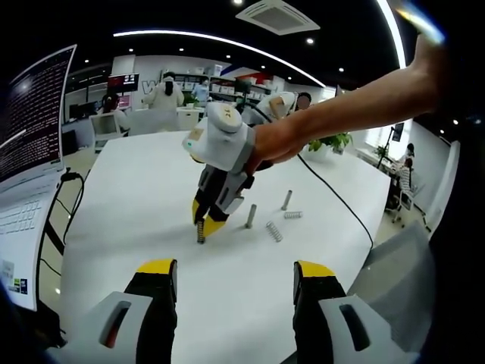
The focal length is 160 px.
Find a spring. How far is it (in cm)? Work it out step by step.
Location: (271, 229)
Opposite edges: (267, 222), (280, 241)
Size in pixels = sqrt((280 - 267)^2 + (241 - 222)^2) = 23 px
True size: about 5.1 cm
Depth = focal length * true size / size in pixels = 160 * 5.1 / 23 = 35.5 cm
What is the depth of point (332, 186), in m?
0.618
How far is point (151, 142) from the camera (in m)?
0.772
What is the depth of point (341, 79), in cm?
368.9
